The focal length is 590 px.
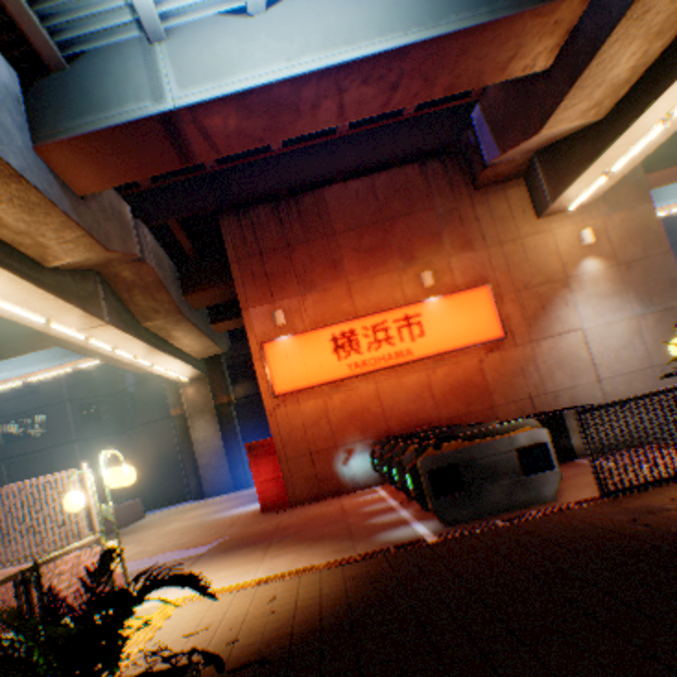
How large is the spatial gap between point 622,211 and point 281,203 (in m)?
9.83

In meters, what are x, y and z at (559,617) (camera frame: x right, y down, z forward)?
(1.64, 2.11, 4.55)

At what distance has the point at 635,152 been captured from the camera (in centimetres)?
1402

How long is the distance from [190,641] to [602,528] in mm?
4654

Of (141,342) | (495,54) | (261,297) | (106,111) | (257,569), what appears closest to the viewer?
(257,569)

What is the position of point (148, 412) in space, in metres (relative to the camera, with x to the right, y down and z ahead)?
(-13.71, 5.32, 40.79)

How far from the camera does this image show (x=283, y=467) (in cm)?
1651

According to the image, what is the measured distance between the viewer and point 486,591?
5512mm

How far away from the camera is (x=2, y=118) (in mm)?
8758

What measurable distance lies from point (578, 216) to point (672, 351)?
409 inches

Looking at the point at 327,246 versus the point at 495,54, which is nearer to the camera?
the point at 495,54

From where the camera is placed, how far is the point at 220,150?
38.4 ft

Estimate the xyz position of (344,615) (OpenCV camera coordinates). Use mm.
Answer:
(31, 2728, 5712)

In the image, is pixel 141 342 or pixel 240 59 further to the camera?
pixel 141 342

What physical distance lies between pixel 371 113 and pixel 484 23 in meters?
2.59

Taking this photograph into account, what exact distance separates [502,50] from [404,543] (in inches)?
349

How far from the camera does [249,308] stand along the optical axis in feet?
56.5

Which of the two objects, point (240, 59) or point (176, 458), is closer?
point (240, 59)

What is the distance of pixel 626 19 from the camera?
994 cm

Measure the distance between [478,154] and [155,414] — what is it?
101 feet

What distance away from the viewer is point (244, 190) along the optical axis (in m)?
17.9

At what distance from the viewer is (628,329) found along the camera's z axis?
17.5m

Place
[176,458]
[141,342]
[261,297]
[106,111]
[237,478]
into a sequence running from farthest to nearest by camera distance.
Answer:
1. [176,458]
2. [237,478]
3. [141,342]
4. [261,297]
5. [106,111]
